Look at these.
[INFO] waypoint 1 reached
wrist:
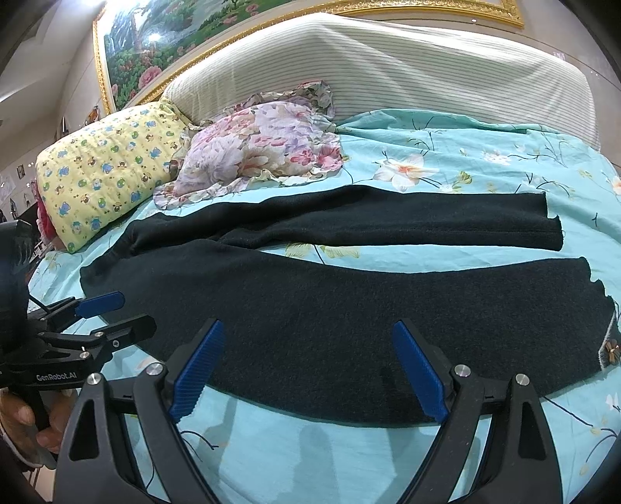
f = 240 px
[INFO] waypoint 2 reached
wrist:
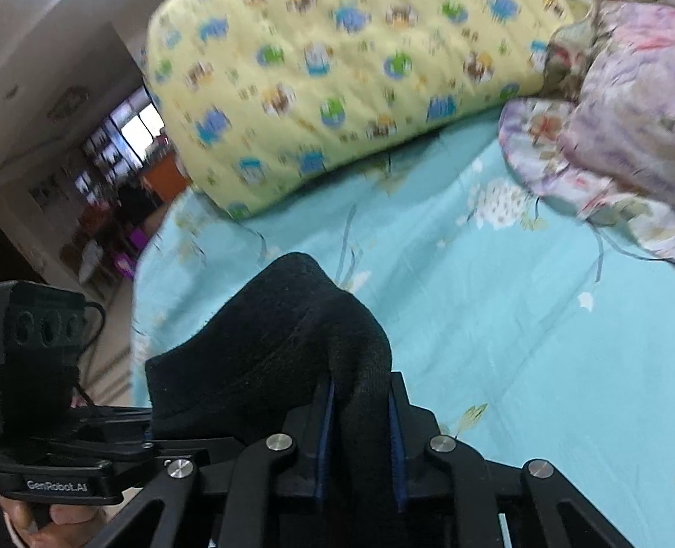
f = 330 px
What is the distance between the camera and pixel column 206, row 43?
9.8 inches
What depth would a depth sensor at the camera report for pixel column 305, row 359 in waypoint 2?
4.5 inches
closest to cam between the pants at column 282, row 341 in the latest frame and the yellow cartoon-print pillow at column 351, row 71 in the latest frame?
The pants
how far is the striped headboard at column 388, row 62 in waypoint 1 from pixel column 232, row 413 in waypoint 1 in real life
25.4 inches
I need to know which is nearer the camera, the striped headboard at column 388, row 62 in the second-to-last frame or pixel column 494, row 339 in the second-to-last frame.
Pixel column 494, row 339 in the second-to-last frame
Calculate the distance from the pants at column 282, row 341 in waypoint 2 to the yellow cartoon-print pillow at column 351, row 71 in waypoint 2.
9.9 inches
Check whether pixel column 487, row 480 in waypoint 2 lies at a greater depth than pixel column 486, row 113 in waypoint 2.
No
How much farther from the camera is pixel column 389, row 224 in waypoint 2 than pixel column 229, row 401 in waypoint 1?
5.8 inches
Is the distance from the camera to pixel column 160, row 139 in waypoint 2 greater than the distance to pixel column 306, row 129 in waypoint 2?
Yes
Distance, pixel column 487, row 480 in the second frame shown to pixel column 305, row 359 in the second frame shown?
3.0 inches
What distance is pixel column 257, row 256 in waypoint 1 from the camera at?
9.7 inches
